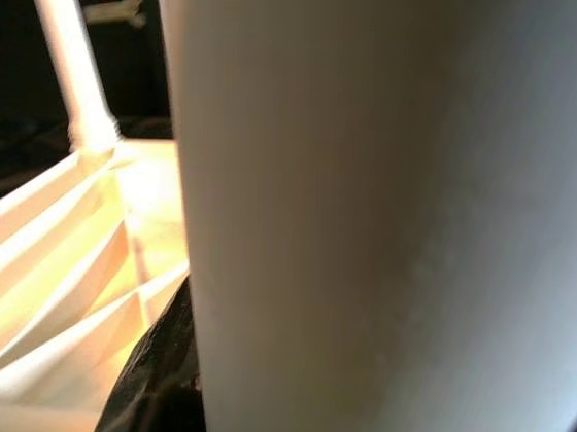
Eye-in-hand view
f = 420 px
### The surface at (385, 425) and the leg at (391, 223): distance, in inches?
1.3 inches

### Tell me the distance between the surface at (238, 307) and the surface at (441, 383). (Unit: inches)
1.3 inches

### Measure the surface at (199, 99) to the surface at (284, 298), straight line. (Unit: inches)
1.2 inches

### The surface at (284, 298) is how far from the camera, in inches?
2.4 inches

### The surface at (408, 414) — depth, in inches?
2.5 inches

